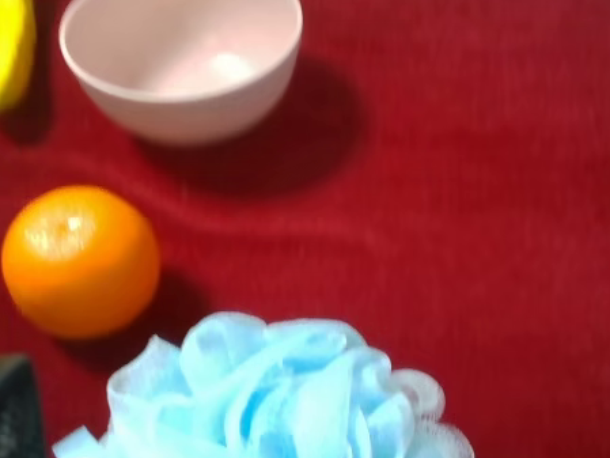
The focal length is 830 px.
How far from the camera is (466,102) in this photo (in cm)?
55.8

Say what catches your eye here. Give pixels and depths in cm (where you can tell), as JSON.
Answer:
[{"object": "blue mesh sponge", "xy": [285, 427]}, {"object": "pink bowl", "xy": [184, 106], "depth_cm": 47.1}]

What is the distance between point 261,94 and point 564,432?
0.824 feet

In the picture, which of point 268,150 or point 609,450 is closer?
point 609,450

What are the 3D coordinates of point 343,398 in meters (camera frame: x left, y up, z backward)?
(-0.014, -0.061, -0.302)

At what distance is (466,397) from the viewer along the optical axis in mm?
416

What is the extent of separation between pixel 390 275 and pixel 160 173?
0.163m

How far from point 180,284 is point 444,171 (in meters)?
0.178

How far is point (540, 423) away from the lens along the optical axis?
15.92 inches

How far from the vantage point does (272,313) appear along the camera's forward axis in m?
0.454

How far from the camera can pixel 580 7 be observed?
62.3cm

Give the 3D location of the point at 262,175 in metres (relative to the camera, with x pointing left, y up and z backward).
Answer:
(0.027, 0.033, -0.521)

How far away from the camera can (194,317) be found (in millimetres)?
454

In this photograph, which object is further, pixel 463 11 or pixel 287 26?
pixel 463 11

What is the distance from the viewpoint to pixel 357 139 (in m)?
0.538

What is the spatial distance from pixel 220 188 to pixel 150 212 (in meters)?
0.045

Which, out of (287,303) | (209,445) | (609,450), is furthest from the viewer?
(287,303)

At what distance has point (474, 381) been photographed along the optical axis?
16.57 inches
